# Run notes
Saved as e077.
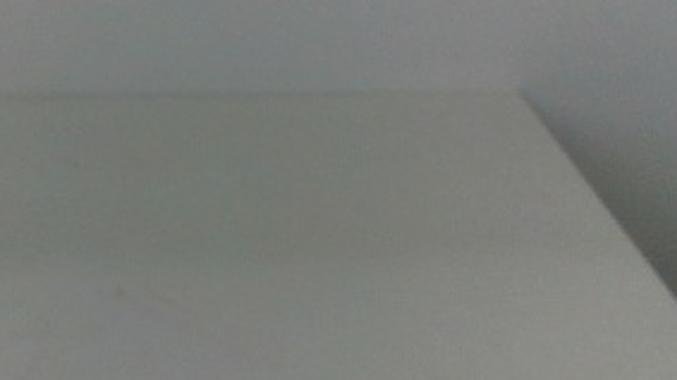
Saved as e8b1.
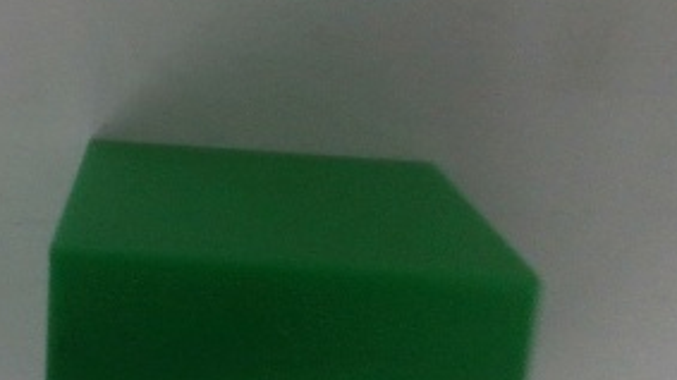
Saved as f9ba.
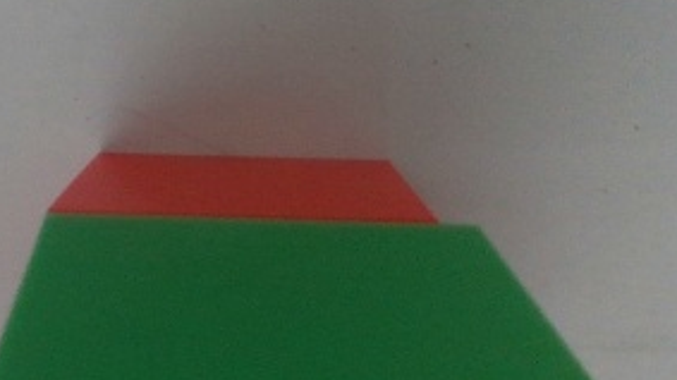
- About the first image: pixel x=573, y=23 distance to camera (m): 0.673
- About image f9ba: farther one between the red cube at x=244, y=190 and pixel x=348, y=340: red cube at x=244, y=190
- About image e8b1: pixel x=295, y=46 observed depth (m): 0.151
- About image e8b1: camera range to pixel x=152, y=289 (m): 0.114
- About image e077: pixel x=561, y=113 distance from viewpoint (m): 0.701
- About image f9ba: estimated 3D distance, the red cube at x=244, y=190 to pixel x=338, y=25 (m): 0.031
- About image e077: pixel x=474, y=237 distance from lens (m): 0.523
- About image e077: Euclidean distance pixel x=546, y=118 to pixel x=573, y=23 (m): 0.063
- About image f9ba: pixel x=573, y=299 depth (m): 0.182
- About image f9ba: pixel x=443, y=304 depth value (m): 0.126
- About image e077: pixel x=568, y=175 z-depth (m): 0.592
